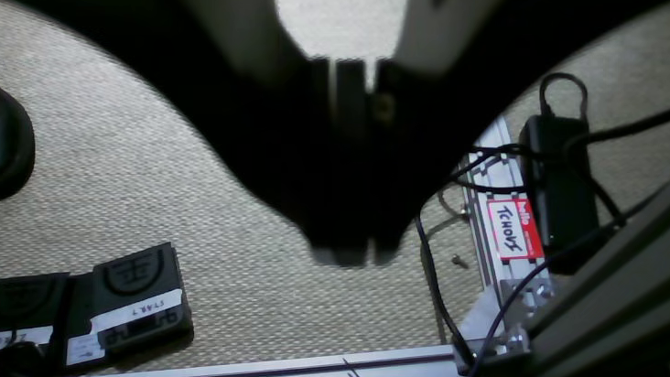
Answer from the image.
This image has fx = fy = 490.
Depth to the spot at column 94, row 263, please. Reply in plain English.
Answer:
The spot at column 94, row 263 lies at roughly 0.633 m from the camera.
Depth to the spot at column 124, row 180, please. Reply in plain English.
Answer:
The spot at column 124, row 180 lies at roughly 0.693 m from the camera.
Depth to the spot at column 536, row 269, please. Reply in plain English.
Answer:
The spot at column 536, row 269 lies at roughly 0.526 m from the camera.
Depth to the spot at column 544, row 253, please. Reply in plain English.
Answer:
The spot at column 544, row 253 lies at roughly 0.550 m from the camera.
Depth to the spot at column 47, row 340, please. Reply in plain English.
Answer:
The spot at column 47, row 340 lies at roughly 0.522 m from the camera.
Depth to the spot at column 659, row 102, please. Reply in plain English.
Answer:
The spot at column 659, row 102 lies at roughly 0.757 m from the camera.
